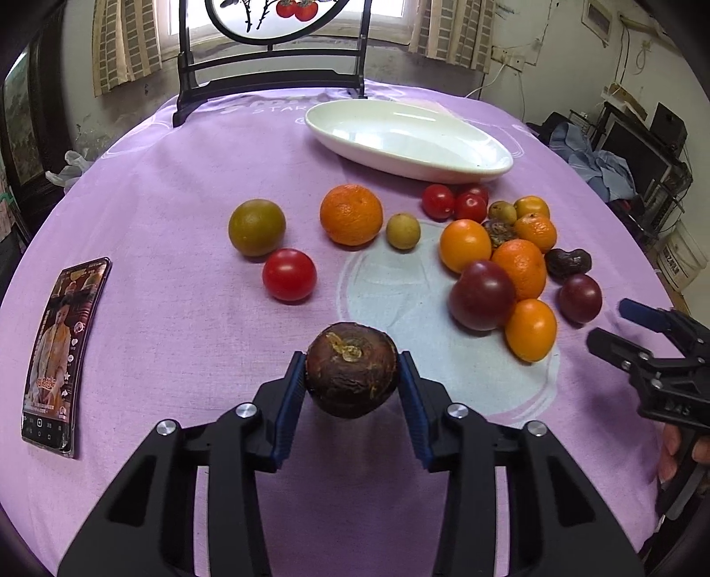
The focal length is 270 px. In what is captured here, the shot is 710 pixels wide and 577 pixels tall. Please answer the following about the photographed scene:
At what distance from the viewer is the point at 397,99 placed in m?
0.43

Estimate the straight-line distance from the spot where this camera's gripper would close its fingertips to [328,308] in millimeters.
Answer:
39

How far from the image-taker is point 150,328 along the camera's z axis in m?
0.14

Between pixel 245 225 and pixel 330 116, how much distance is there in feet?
0.81

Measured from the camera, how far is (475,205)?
201 mm

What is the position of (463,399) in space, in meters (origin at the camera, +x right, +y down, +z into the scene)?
(0.060, 0.057, 0.128)

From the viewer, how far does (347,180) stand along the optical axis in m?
0.24

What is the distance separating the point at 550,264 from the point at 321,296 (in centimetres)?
19.2

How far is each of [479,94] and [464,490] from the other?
4.523 feet

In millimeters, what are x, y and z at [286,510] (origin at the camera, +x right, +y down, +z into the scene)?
(-28, 98, 90)

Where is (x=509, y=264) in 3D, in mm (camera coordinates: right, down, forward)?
(100, -17, 151)

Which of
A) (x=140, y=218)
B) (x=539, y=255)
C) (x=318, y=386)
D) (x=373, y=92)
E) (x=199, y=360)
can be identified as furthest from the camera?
(x=373, y=92)

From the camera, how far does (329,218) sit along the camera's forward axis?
0.565ft

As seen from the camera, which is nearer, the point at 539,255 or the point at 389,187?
the point at 539,255

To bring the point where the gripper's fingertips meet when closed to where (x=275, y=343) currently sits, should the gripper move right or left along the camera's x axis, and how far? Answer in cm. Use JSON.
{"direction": "left", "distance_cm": 4.0}

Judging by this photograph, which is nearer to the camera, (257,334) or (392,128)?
(257,334)

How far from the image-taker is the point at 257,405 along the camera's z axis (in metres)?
0.08

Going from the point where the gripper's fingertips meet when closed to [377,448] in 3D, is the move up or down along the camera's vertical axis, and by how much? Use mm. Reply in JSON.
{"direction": "down", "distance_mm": 38}

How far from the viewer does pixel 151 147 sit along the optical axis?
276mm

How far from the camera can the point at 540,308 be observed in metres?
0.13

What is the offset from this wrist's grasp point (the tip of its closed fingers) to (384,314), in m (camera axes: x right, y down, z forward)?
(0.020, -0.022, 0.027)

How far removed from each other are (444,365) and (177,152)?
1.219ft

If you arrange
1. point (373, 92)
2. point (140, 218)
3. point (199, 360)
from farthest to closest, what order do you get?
point (373, 92) → point (140, 218) → point (199, 360)

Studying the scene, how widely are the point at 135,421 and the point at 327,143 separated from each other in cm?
26.3

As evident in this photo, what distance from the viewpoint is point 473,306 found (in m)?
0.14

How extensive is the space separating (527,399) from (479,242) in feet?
0.34

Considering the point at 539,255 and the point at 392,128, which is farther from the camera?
the point at 392,128
